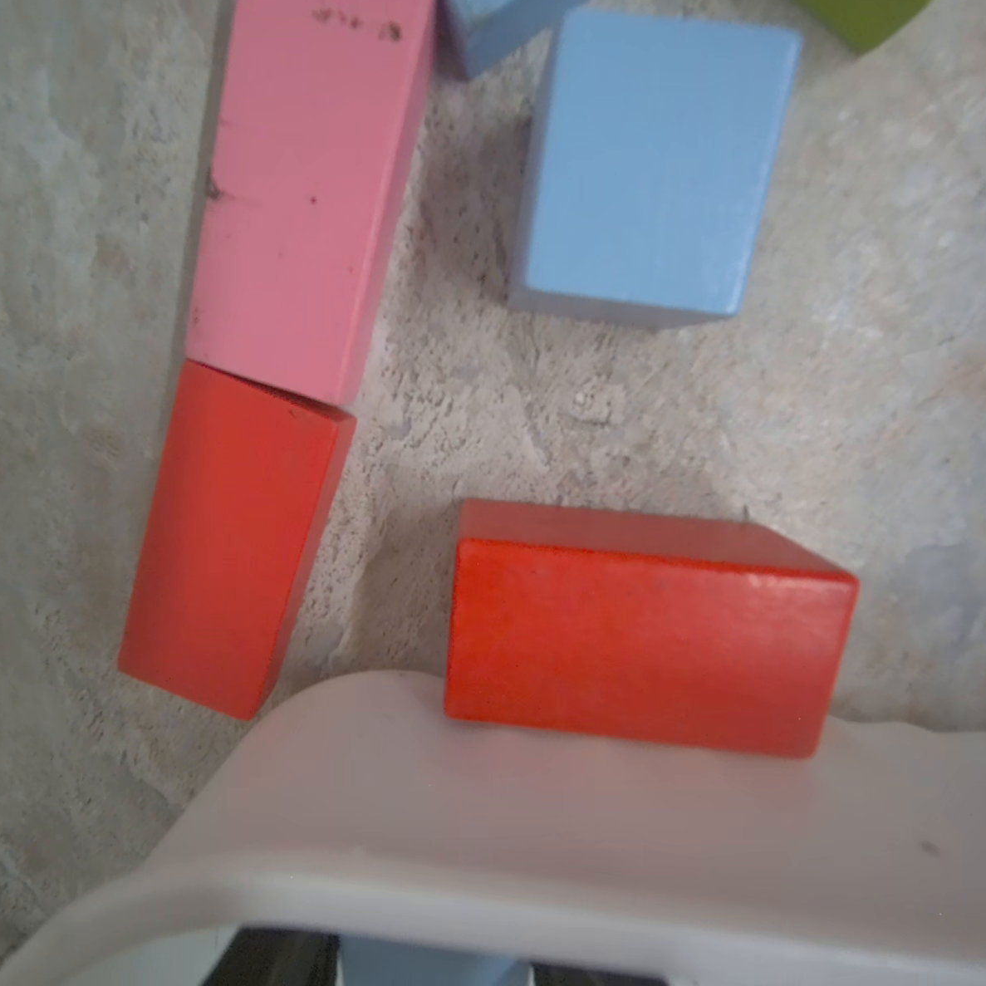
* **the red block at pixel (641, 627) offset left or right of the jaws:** right 3 cm
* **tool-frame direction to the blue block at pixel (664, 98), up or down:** up
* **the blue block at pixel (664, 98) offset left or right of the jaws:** right 3 cm
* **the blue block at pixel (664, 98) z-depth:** 7 cm
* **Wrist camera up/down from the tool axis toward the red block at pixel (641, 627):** up
